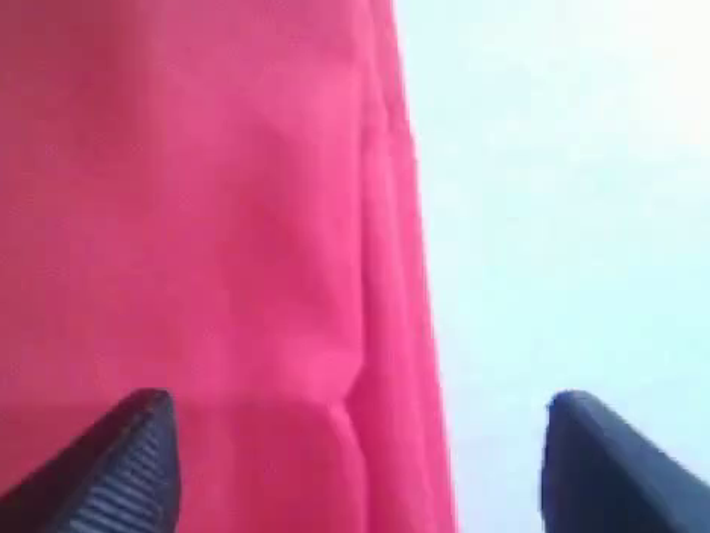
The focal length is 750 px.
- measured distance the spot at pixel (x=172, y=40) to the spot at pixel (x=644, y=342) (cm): 15.0
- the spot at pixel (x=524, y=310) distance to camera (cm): 20.4
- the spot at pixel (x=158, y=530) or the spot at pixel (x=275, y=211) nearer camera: spot at pixel (x=158, y=530)
